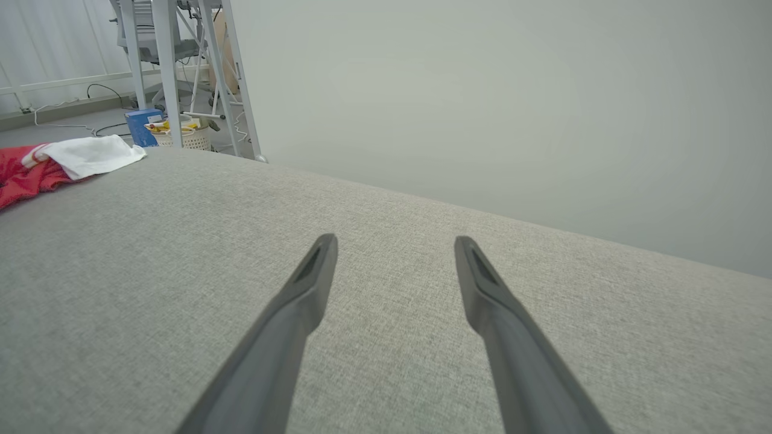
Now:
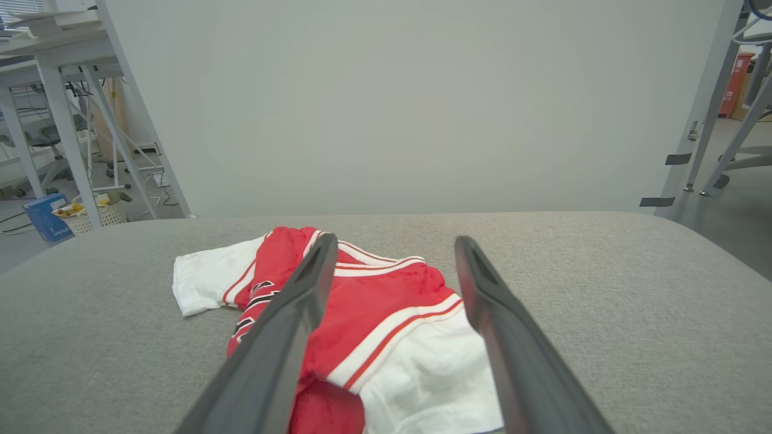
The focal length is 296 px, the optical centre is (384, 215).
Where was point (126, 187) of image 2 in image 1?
[222, 117]
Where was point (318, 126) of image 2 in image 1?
[434, 67]
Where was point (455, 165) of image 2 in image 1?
[636, 165]
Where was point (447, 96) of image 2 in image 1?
[670, 46]
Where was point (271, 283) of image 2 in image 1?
hidden
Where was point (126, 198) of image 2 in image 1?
[215, 127]
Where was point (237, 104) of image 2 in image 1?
[334, 22]
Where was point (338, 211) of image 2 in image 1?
[428, 192]
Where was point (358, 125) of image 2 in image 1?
[495, 73]
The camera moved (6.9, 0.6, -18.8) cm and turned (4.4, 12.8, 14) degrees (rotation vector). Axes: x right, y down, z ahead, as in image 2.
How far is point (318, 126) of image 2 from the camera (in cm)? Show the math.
In image 1: (434, 67)
Lens distortion: small
With the camera's turn undone = (434, 67) rotated by (-4.4, -12.8, -14) degrees = (334, 95)
Parallax in y = 95 − 126 = -31 px
Pixels from centre = 95 − 215 = -120 px
Depth = (focal length × move down − pixels from centre × move ahead) ÷ parallax = (296 × 0.6 − (-120) × (-18.8)) ÷ (-31) = (177.6 − 2256) ÷ (-31) = -2078.4 ÷ (-31) = 67.0 cm
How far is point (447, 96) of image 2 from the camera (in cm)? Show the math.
In image 1: (670, 46)
Lens distortion: too large to triangulate
Depth ≈ 58.1 cm
